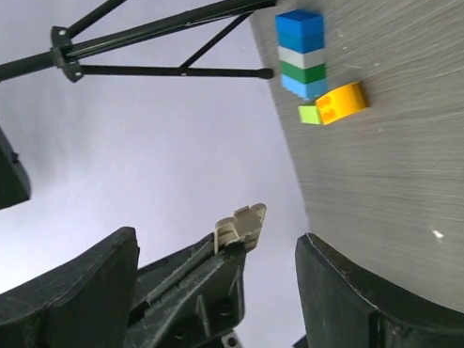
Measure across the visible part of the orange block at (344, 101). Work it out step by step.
Real size: about 5.0 cm
Opposite edges: (320, 111), (363, 94)
Size in pixels = sqrt((363 - 320)^2 + (111 - 94)^2) = 46 px
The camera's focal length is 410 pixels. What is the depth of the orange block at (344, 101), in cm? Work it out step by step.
Depth = focal length * real size / size in pixels = 410 * 5.0 / 46 = 44.6 cm
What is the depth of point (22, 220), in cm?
67.8
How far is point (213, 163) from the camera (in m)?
0.759
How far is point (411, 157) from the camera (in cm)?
41.9
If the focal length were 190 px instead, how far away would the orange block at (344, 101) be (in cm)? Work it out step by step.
Depth = focal length * real size / size in pixels = 190 * 5.0 / 46 = 20.7 cm
